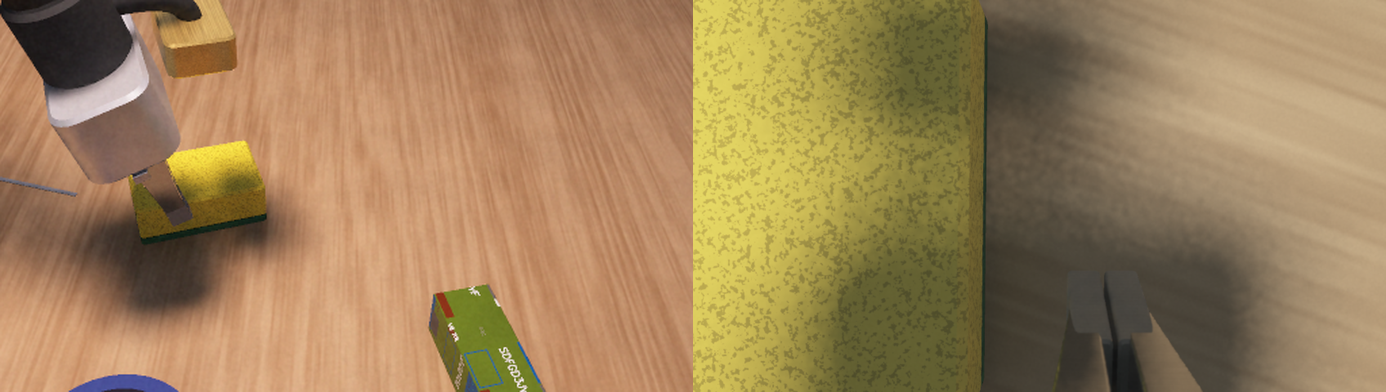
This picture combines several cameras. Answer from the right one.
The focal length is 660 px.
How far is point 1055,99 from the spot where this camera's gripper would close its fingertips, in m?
0.064

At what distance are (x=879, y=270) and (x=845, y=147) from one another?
1.03 inches

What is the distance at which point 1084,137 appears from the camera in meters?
0.167

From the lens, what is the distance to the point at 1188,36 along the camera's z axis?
166 millimetres

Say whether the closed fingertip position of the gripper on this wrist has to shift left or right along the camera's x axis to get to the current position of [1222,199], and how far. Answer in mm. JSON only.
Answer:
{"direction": "right", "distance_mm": 35}

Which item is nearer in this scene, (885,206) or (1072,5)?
(885,206)

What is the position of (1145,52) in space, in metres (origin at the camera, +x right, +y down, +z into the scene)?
(0.027, -0.037, 0.166)

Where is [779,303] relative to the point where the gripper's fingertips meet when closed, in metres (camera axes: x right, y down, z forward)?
(-0.065, 0.001, 0.012)

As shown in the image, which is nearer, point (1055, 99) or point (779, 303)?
point (779, 303)

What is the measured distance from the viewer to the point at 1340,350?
0.165 meters

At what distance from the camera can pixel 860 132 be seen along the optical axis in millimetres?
133

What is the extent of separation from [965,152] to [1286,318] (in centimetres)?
9.3

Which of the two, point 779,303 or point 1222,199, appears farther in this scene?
point 1222,199

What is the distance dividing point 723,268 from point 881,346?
36mm

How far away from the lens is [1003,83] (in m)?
0.167

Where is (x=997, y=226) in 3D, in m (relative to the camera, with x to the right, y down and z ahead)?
(-0.011, 0.008, 0.168)

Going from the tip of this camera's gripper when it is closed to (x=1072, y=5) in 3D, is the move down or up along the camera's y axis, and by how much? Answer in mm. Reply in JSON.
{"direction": "up", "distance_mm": 69}

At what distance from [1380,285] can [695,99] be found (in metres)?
0.165

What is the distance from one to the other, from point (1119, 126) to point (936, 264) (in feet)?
0.203

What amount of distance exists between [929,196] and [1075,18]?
0.064 m

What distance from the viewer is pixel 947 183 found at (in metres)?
0.133

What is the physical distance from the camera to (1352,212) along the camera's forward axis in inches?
6.50

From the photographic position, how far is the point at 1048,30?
167 mm

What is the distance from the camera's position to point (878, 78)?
0.133 metres

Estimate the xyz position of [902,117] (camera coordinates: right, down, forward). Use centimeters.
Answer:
(-2.8, -1.6, 13.3)
